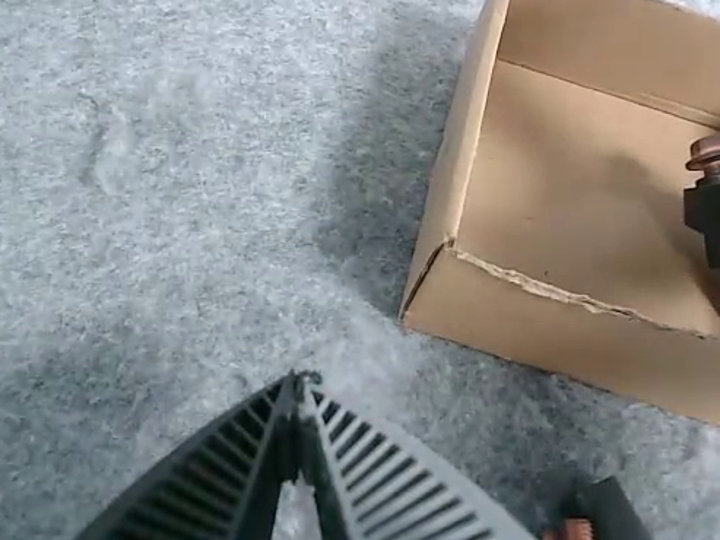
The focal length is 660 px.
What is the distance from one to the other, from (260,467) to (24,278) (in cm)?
13.4

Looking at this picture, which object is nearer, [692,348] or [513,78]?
[692,348]

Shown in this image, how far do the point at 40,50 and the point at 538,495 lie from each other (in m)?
0.238

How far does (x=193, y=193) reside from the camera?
22.9cm

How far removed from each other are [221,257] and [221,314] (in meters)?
0.021

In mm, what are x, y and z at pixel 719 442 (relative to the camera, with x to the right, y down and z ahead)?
(113, 54, 210)

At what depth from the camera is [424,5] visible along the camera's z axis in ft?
1.010

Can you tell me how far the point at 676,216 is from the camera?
0.262 meters

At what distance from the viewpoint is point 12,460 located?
172mm

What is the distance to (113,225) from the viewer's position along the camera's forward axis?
0.216 meters

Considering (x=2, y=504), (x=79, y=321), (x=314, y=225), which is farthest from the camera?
(x=314, y=225)

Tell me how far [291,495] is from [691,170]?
0.208 metres

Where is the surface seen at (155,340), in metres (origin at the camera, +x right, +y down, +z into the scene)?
(-0.062, 0.021, 0.197)

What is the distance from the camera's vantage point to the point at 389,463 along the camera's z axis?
3.97 inches

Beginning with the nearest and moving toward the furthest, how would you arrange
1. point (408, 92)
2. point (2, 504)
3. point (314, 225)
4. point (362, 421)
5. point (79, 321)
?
point (362, 421) → point (2, 504) → point (79, 321) → point (314, 225) → point (408, 92)

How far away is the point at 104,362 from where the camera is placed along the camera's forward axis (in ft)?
0.625

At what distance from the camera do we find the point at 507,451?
0.651ft

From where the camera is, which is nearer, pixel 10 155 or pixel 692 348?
pixel 692 348

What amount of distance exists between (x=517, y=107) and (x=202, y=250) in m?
0.147

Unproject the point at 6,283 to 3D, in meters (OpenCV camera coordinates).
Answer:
(-0.108, 0.004, 0.199)

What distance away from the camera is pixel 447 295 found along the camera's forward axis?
0.191 metres

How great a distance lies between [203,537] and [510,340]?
0.446ft

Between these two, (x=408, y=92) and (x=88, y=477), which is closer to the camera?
(x=88, y=477)
